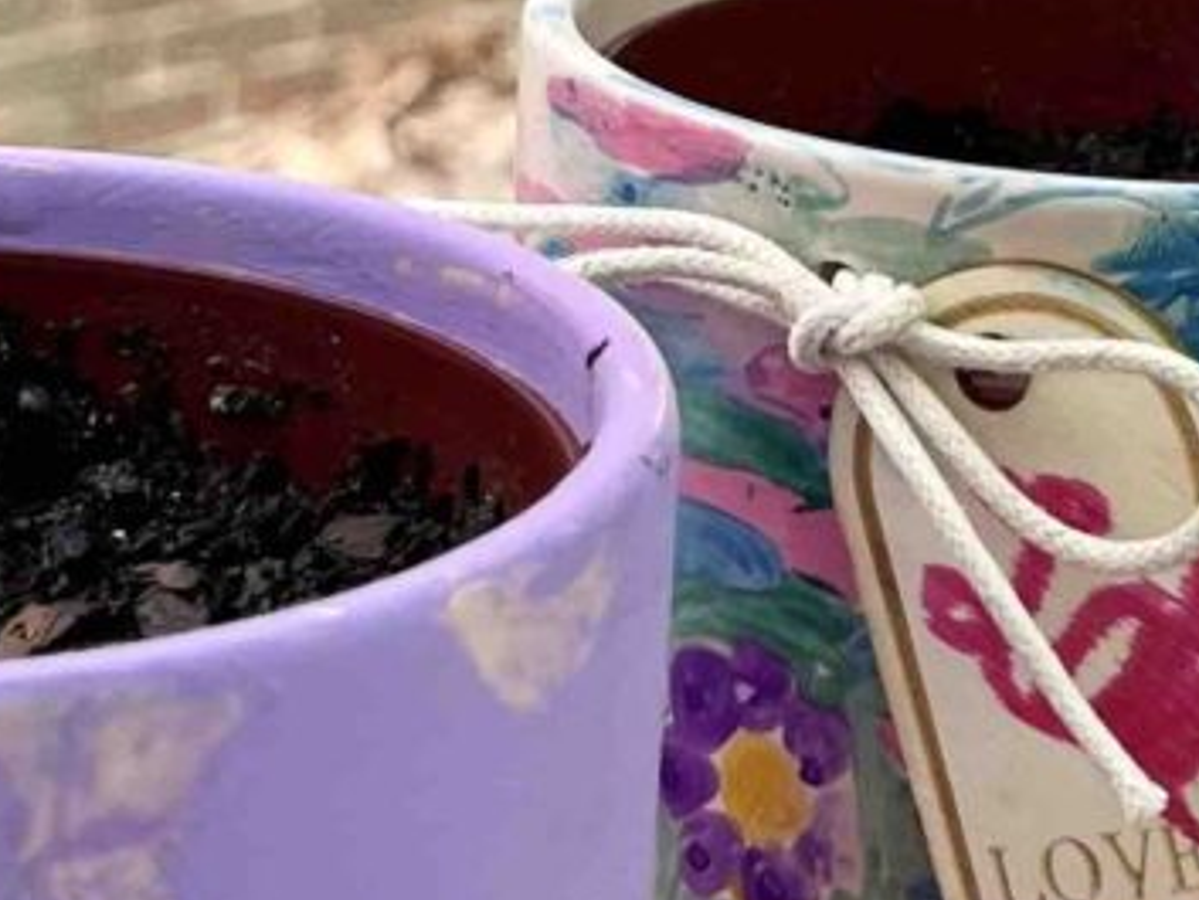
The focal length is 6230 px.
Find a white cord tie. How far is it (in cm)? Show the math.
Position in the image: (928, 412)
Endpoints: (429, 202), (1166, 572)
Apparent size = sqrt((1166 - 429)**2 + (572 - 202)**2) = 825 px
Real size ~ 7.8 cm
Depth = focal length * real size / apparent size = 6230 * 7.8 / 825 = 58.9 cm
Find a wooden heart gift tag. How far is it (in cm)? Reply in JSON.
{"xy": [1193, 667], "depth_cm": 60.1}
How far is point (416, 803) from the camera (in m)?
0.495
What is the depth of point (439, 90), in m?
0.805
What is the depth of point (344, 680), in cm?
48.7
